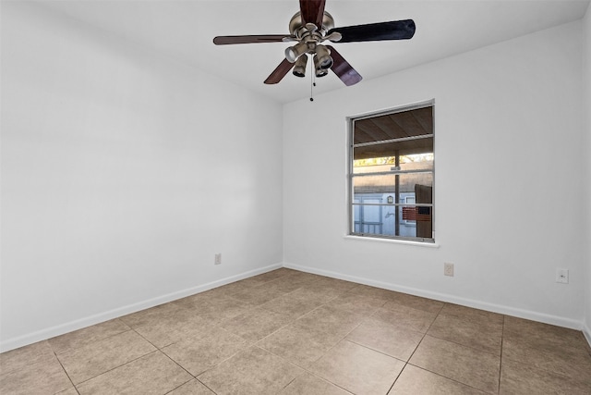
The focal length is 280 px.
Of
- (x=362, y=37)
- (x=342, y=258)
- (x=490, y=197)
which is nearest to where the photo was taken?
(x=362, y=37)

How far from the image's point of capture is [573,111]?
2.34 m

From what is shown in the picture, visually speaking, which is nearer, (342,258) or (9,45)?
(9,45)

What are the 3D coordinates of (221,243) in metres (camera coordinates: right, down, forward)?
(-0.93, 0.57, 3.48)

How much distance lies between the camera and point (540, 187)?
8.06ft

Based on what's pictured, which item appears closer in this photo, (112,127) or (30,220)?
(30,220)

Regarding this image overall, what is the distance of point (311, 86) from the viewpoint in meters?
3.66

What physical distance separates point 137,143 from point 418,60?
3.02 metres

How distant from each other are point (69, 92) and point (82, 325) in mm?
1941

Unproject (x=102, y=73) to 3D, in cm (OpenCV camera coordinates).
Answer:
(-172, -110, 248)

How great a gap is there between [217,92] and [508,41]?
10.0 ft

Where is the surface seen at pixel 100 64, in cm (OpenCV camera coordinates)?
(-173, -118, 247)

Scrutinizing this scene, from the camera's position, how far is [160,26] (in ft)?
8.05

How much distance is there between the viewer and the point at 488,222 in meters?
2.71

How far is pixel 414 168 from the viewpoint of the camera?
3.29 m

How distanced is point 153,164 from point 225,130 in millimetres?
1020

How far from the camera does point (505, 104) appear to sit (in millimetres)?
2615

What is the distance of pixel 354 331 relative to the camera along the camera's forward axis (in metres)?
2.28

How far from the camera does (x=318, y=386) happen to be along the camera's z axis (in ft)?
5.30

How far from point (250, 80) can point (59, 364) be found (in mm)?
3243

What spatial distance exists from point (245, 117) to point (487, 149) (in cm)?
282

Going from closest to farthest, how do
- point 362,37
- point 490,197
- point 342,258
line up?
point 362,37 < point 490,197 < point 342,258
